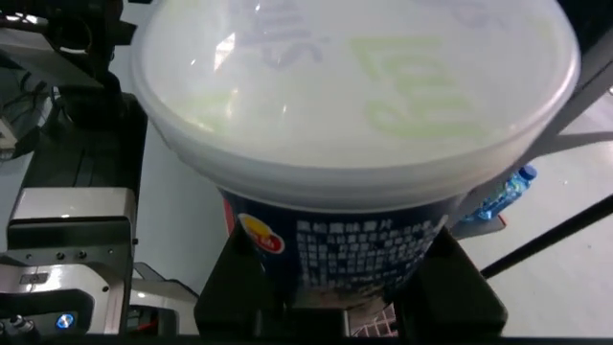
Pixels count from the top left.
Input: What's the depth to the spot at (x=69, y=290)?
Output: 381mm
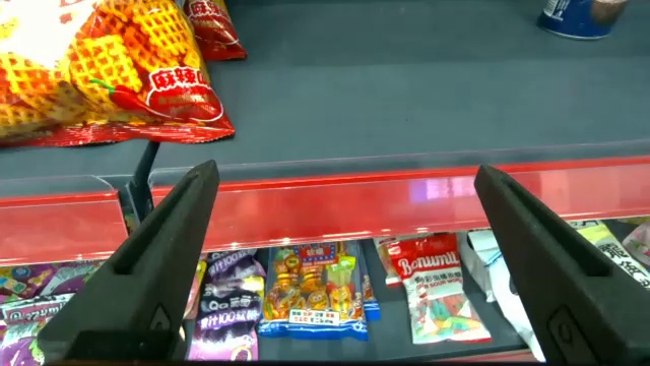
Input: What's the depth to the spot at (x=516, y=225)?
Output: 99mm
